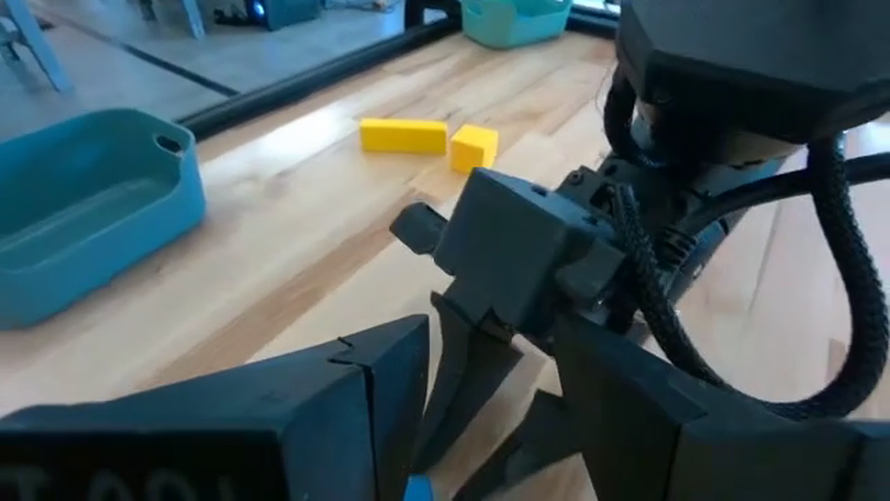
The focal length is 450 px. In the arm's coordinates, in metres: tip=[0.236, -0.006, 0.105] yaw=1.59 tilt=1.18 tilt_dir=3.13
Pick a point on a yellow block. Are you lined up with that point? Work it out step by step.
Yellow block: pixel (474, 141)
Where the gripper would land if lowered vertically: below the picture
Gap right in the picture ≈ 0.017 m
Gap up in the picture ≈ 0.267 m
Picture right, in the arm's axes = (cos(yaw), sin(yaw)) = (cos(1.59), sin(1.59)) = (-0.019, 1.000)
Picture up, in the arm's axes = (-sin(yaw), cos(yaw)) = (-1.000, -0.019)
Move = gap right * picture right + gap up * picture up = 0.017 * (-0.019, 1.000) + 0.267 * (-1.000, -0.019) = (-0.267, 0.012) m
Target = tip + move = (0.236, -0.006) + (-0.267, 0.012) = (-0.031, 0.006) m
Distance to move = sqrt((-0.267)^2 + 0.012^2) = 0.267 m
Lined up (within 0.02 m)? 0.267 >= 0.02, so no
